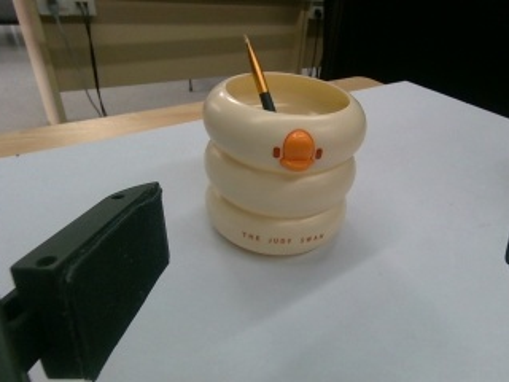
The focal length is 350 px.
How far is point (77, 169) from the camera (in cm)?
29.5
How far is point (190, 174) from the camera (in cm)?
31.0
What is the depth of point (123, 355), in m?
0.171
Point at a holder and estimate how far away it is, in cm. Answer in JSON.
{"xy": [282, 169], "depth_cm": 19.1}
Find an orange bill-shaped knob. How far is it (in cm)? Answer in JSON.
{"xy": [298, 147], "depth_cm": 18.1}
